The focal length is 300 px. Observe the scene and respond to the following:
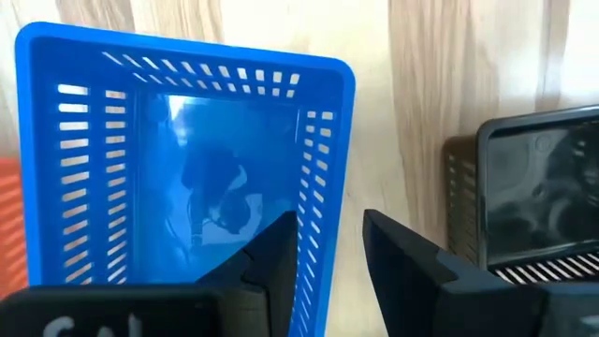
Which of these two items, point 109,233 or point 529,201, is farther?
point 529,201

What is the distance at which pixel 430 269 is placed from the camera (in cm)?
6.4

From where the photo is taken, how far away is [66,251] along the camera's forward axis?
0.390 feet

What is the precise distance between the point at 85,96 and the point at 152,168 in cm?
5.2

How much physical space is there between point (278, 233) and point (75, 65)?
9.8 cm

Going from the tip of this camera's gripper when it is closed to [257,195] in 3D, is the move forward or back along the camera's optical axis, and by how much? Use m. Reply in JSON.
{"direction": "forward", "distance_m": 0.065}

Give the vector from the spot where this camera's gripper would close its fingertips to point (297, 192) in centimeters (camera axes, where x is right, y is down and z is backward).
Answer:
(-1.3, -0.7, -6.7)

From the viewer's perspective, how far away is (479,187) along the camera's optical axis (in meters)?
0.151

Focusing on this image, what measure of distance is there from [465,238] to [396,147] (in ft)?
0.214

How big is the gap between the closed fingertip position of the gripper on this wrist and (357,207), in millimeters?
81

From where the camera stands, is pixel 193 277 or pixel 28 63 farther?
pixel 193 277

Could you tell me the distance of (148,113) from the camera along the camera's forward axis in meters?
0.160

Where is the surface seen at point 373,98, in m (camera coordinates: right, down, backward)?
(0.041, -0.042, -0.175)

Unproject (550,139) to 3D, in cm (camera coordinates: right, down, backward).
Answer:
(15.8, -2.0, -19.1)

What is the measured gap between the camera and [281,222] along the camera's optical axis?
0.095 metres

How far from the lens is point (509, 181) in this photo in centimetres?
19.3

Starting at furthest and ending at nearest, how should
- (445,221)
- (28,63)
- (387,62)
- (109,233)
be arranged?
1. (445,221)
2. (387,62)
3. (109,233)
4. (28,63)

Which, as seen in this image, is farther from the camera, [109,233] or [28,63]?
[109,233]

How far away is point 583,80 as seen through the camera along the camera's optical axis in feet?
0.613

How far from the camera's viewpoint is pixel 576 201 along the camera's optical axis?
20.1 centimetres

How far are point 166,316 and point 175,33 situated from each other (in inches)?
6.24

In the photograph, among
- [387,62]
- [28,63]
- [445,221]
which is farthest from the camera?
[445,221]

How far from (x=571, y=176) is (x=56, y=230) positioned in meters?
0.282

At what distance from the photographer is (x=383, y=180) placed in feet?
0.607

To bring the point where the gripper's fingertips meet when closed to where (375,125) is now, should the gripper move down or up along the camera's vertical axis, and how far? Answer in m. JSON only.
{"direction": "up", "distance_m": 0.046}

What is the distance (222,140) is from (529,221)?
204 mm

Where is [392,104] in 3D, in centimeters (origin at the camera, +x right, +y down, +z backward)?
(5.3, -3.9, -17.7)
